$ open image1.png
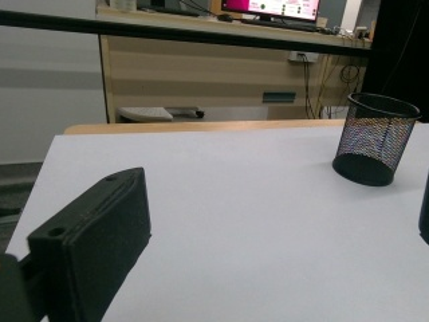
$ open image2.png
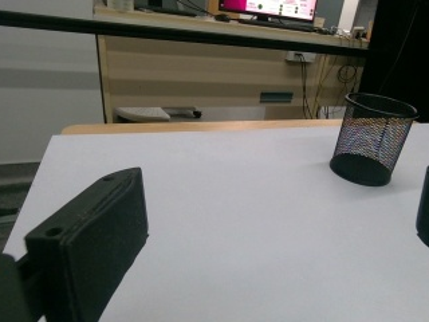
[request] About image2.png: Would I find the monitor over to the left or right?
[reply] right
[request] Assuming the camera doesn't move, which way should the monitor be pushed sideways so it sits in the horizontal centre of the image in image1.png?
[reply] left
